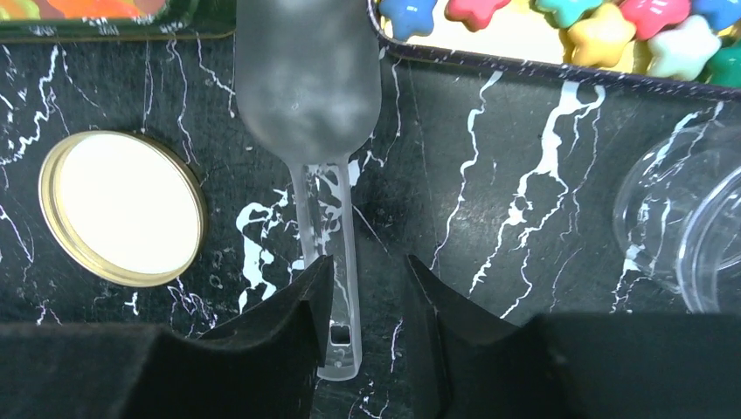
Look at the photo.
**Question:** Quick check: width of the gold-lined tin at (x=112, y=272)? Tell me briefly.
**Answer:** Just about 87 millimetres.

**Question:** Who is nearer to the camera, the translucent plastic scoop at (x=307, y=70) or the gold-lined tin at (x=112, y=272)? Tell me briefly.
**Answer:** The translucent plastic scoop.

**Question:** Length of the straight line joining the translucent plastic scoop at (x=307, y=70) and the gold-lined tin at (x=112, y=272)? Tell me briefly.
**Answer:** Approximately 158 millimetres.

